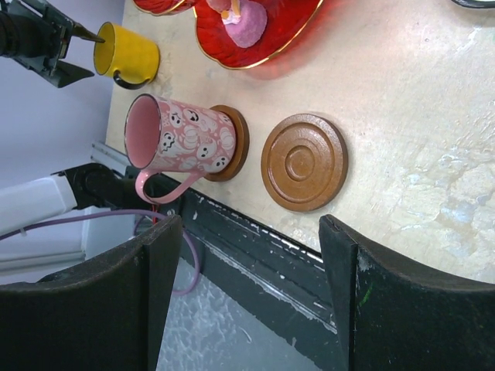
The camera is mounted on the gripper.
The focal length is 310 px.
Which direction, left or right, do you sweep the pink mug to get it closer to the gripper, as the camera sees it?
right
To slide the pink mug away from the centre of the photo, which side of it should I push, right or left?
right
